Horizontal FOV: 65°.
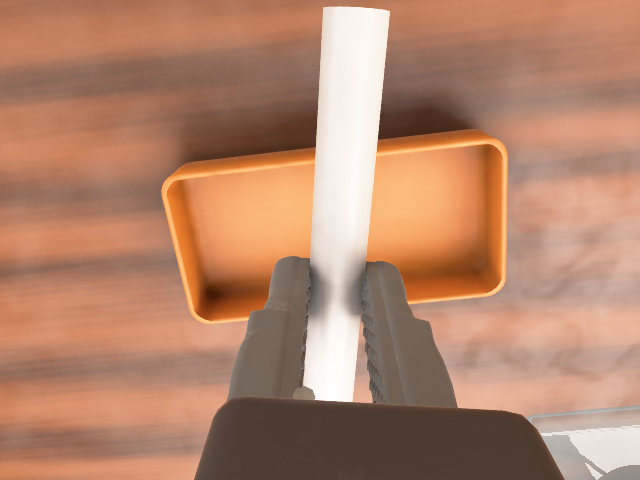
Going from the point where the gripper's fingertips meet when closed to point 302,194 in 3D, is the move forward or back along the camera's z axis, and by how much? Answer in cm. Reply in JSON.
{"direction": "forward", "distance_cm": 9.4}

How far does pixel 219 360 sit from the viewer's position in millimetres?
306

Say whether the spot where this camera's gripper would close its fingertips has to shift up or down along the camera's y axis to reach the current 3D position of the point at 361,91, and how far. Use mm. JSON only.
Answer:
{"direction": "up", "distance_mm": 54}

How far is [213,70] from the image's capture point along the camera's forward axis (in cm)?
24.5

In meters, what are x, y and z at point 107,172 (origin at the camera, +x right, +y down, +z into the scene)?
(-0.111, -0.035, 0.264)

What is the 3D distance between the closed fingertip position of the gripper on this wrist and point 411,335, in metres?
0.050

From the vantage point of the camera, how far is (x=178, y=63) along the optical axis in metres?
0.244

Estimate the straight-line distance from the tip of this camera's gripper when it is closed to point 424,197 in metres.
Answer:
0.112

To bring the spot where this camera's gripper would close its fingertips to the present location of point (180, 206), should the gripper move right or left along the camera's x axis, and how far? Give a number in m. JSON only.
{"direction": "left", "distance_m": 0.075}

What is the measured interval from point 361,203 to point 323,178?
13 millimetres

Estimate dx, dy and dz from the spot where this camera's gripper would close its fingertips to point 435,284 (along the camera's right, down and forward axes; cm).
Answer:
(5.5, 0.9, 9.7)

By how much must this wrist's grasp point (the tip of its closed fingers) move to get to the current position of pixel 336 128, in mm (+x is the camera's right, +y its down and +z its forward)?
(-1, -45, -30)

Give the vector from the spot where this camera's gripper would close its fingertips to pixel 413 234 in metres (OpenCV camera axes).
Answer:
(0.045, -0.017, 0.101)

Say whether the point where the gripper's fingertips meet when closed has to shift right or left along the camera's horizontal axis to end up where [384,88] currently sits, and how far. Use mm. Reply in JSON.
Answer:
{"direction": "right", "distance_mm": 26}

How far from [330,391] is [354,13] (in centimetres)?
11.6

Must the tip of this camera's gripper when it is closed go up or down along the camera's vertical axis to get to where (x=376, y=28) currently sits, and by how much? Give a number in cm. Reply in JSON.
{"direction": "up", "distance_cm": 6.9}

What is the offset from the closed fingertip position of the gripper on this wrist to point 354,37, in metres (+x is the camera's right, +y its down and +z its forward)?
(0.004, -0.066, -0.039)

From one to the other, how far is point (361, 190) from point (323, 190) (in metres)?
0.011

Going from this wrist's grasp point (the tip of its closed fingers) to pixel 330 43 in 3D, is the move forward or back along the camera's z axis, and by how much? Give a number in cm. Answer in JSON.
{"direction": "back", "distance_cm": 3.5}

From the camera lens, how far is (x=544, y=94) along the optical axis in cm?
24.7
